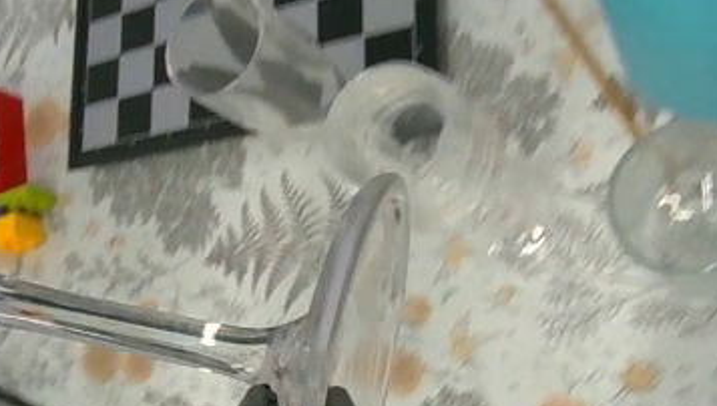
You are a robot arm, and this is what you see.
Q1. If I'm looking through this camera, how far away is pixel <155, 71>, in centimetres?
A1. Pixel <155, 71> sits about 66.8 cm away.

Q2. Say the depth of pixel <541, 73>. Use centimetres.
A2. 54.6 cm.

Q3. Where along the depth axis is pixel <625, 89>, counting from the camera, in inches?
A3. It's about 20.4 in away.

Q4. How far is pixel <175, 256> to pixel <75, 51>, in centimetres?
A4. Somewhere around 20.2 cm.

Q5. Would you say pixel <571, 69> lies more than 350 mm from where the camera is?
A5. Yes

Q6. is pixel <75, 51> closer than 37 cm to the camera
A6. No

